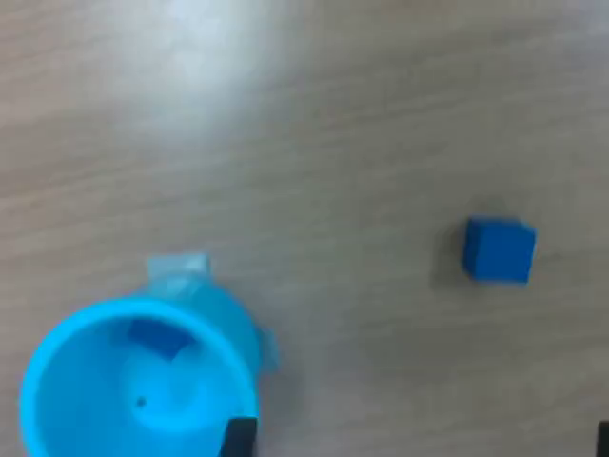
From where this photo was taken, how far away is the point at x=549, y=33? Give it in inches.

11.1 in or so.

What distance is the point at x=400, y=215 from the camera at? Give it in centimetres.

The depth is 29.9 cm.

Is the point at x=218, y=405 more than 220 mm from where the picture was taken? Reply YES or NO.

YES

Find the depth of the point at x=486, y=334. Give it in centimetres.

That's 30.7 cm.

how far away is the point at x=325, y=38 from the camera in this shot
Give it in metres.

About 0.287 m.

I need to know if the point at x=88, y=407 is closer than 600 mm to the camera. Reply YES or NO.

YES

